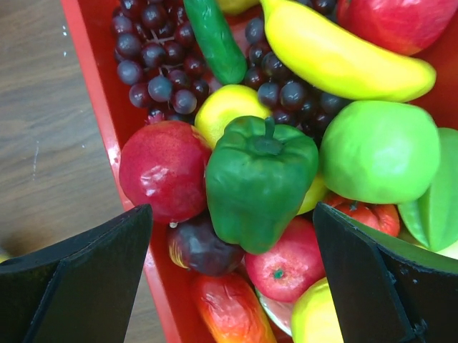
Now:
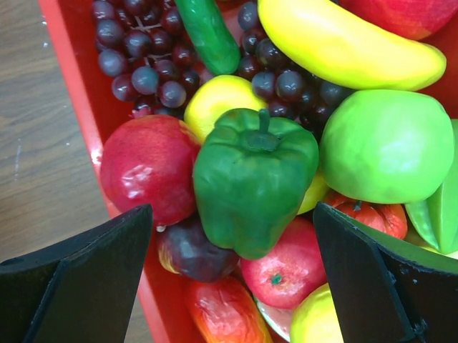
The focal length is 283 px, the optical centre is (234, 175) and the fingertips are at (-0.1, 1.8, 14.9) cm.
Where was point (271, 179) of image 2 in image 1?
[276, 179]
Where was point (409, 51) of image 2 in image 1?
[400, 67]
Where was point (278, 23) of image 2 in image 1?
[283, 41]
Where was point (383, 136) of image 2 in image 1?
[377, 142]
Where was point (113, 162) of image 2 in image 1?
[132, 163]
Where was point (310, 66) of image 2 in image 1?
[310, 78]
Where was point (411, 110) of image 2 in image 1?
[402, 119]
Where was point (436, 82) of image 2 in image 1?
[427, 93]
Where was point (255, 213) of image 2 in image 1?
[261, 210]
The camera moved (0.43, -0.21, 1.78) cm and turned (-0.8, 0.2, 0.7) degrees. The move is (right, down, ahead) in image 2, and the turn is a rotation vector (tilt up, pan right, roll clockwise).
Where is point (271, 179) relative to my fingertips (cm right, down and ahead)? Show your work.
Same point in image 1: (276, 179)
Lens distortion: small
With the camera's turn undone = (276, 179) rotated by (0.8, -0.2, -0.7) degrees = (275, 175)
Parallax in x = 275 - 271 = 4 px, too small to triangulate
Estimated depth ~ 14.3 cm
Right of the camera = (x - centre x) * depth / focal length = (271 - 234) * 14.3 / 283 = 1.9 cm
Down from the camera = (y - centre y) * depth / focal length = (179 - 175) * 14.3 / 283 = 0.2 cm
Offset = (right, down, depth) - fingertips = (1.9, 0.2, 14.3) - (-0.1, 1.8, 14.9) = (2.0, -1.6, -0.6) cm
Is that point where the fingertips would close? maybe
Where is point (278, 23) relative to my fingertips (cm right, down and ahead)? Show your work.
Same point in image 1: (283, 41)
Lens distortion: small, but there's too little parallax to triangulate reliably
Estimated depth ~ 16.1 cm
Right of the camera ~ 2.5 cm
Down from the camera ~ -8.8 cm
Offset = (right, down, depth) - fingertips = (2.5, -8.8, 16.1) - (-0.1, 1.8, 14.9) = (2.6, -10.6, 1.2) cm
Is that point where the fingertips would close? no
